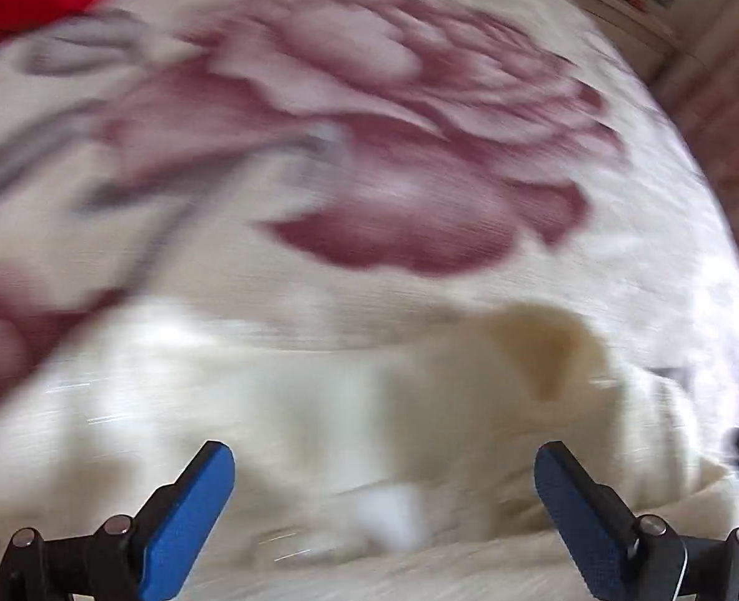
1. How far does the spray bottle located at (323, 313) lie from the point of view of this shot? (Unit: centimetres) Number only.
not visible
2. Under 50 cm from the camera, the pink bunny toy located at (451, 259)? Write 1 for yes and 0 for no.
not in this picture
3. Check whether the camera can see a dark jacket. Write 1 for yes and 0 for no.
0
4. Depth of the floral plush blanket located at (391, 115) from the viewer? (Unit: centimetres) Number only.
24.8
